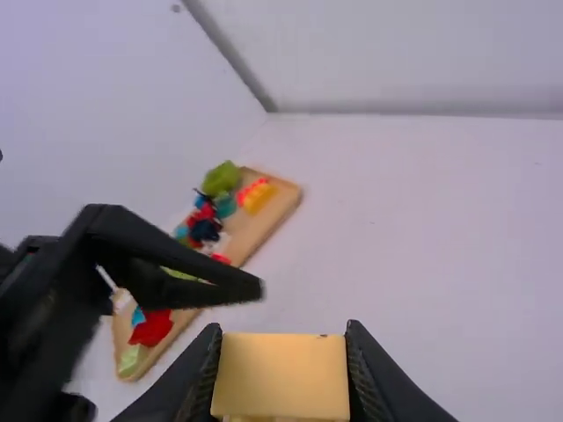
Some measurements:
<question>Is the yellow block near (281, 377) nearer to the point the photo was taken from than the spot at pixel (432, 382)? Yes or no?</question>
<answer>Yes</answer>
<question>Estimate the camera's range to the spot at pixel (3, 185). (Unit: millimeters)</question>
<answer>626 mm</answer>
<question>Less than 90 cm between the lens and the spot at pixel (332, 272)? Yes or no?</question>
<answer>Yes</answer>
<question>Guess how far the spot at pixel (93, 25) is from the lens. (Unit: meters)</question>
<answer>0.649 m</answer>
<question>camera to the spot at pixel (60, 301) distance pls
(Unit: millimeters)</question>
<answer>135 mm</answer>
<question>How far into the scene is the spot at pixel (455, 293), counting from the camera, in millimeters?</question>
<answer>285 mm</answer>
